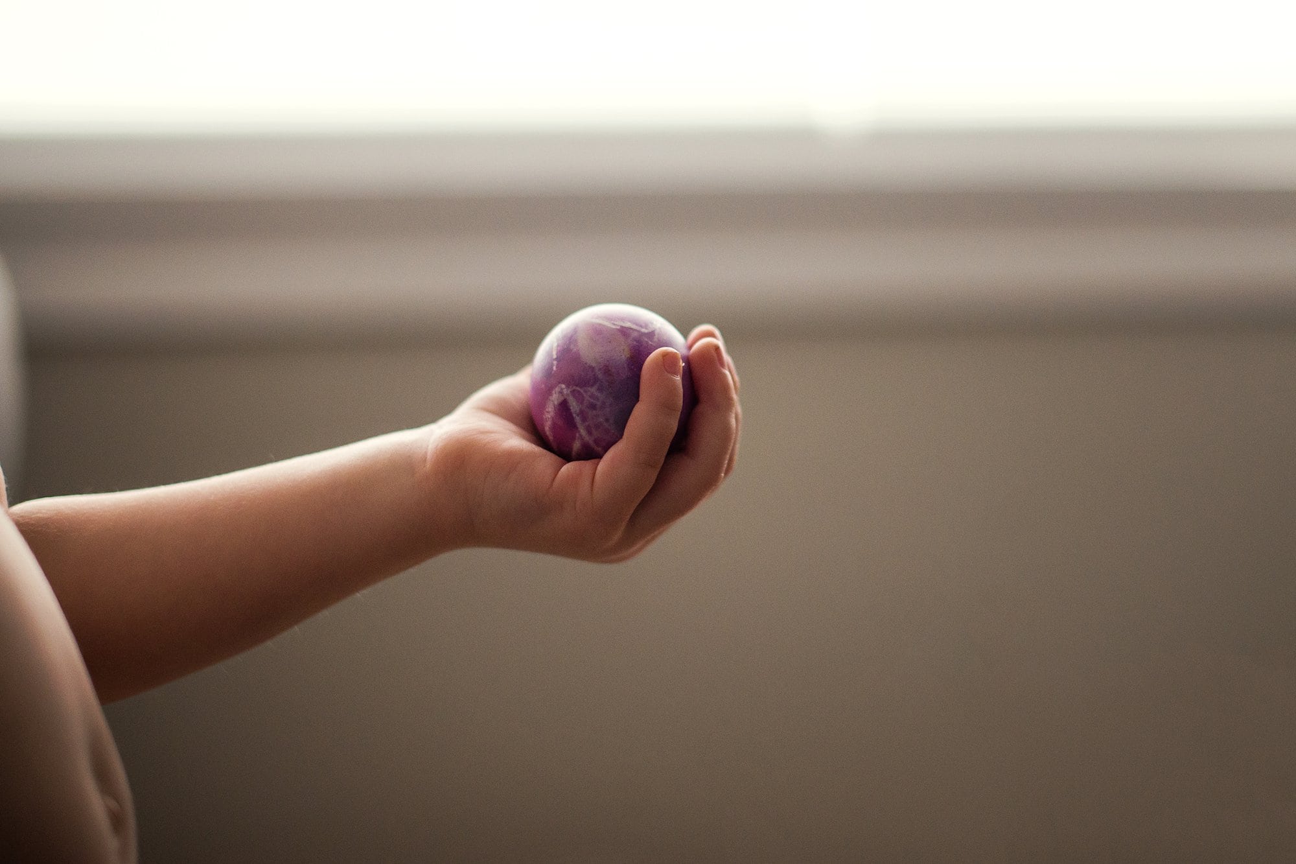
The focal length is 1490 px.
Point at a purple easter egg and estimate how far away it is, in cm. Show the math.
Pixel: (599, 376)
Edges: (544, 441), (653, 313)
Size in pixels = √((653 - 544)² + (441 - 313)²) = 168 px
Physical size ≈ 4.4 cm
Depth = focal length × physical size / size in pixels = 1490 × 4.4 / 168 = 39.0 cm
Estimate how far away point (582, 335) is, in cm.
39.4
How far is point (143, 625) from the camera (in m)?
0.362
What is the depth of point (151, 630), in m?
0.363
